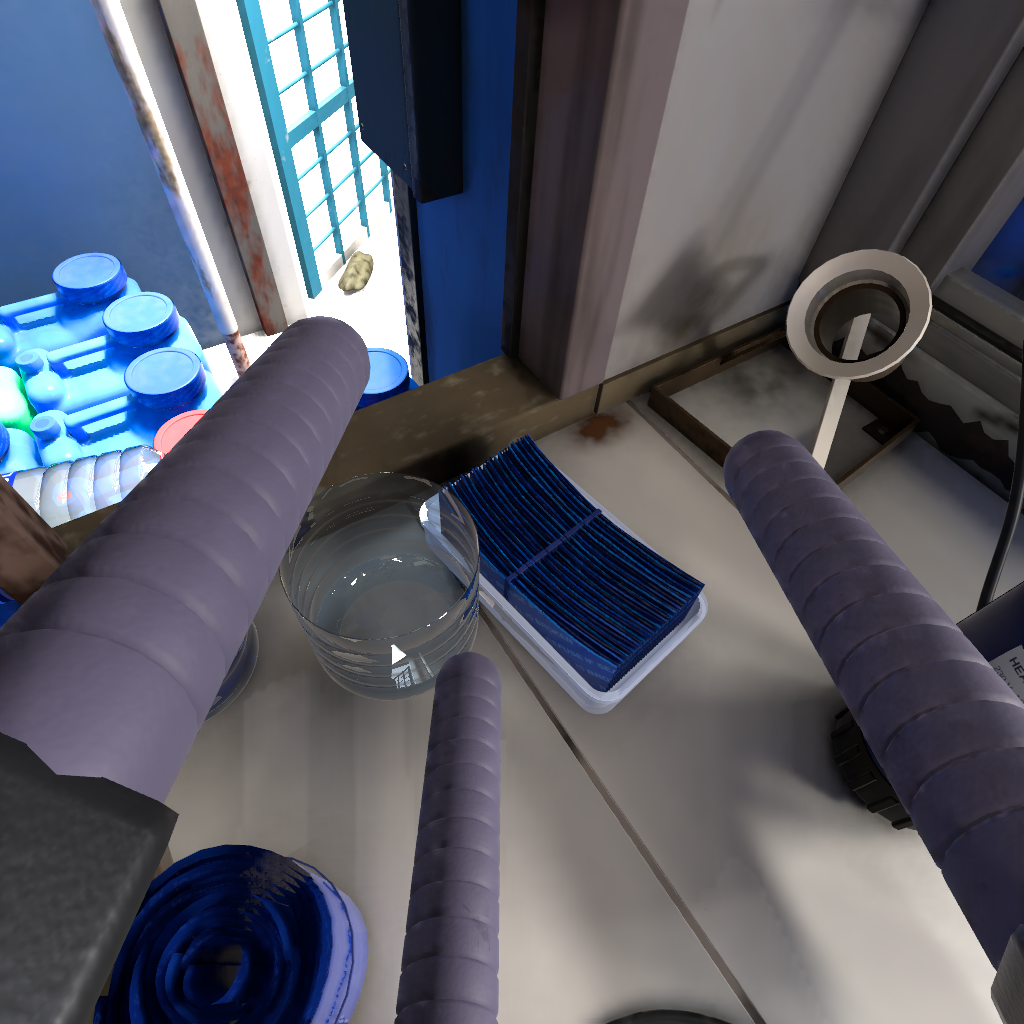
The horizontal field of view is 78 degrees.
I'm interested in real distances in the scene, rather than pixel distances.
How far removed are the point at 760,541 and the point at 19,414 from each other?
1.42 m

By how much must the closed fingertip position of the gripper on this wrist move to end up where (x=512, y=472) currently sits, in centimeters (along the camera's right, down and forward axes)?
(-0.2, -2.2, 23.5)

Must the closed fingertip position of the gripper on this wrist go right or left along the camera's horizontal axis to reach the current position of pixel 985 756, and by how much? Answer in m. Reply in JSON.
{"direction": "right", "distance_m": 0.046}

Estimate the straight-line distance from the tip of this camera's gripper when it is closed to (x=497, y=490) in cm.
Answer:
22.4

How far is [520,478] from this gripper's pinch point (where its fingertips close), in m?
0.23

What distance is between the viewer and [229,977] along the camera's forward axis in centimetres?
22.9

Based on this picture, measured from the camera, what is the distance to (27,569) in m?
0.31

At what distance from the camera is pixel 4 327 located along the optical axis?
4.105 feet

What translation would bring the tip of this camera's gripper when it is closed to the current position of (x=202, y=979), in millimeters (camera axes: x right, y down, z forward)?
(-104, 155, 65)

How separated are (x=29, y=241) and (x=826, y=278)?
5.349 feet

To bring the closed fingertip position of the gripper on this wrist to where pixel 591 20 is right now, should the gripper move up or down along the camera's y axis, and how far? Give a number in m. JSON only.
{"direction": "up", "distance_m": 0.213}

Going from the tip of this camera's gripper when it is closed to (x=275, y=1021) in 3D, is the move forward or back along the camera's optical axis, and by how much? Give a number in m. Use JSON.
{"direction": "forward", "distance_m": 0.055}

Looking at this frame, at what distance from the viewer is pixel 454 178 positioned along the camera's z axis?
39.78 inches

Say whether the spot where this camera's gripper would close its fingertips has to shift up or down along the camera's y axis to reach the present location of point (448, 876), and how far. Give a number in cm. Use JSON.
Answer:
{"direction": "down", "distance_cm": 6.8}

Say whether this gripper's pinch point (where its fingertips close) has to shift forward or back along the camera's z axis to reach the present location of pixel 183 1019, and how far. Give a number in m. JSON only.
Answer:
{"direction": "forward", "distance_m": 0.054}

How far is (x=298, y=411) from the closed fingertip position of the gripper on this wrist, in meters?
0.07

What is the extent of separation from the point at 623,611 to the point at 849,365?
184mm

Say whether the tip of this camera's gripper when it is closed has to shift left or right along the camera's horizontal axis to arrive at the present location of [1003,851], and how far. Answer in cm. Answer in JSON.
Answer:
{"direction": "right", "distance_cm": 4.3}

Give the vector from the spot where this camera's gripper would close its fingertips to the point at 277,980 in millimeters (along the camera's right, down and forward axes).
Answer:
(-77, 150, 58)

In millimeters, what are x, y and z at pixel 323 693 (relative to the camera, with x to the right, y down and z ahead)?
(-102, 98, 338)
